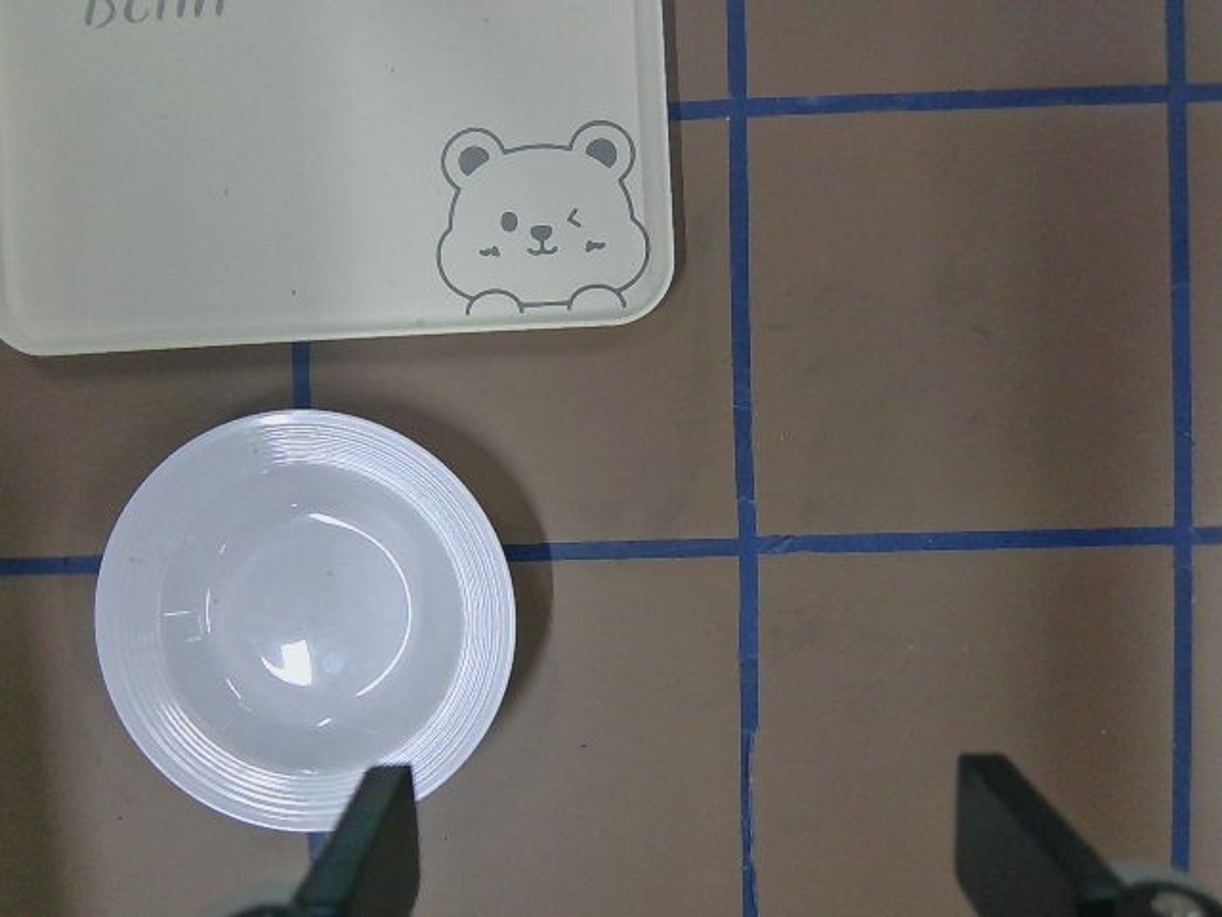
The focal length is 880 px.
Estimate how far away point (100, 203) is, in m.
0.48
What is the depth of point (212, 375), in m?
0.49
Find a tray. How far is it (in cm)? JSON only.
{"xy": [231, 170], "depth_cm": 48.0}
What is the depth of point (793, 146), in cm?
47.3
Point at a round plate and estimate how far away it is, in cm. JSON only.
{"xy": [302, 621], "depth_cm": 48.5}
